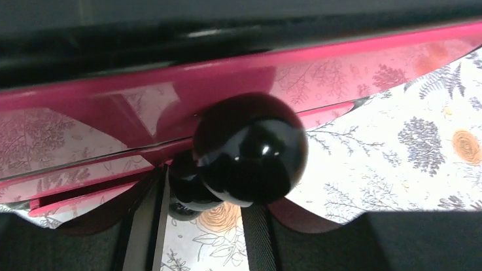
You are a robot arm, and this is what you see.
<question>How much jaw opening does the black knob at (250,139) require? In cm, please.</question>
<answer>2.9 cm</answer>
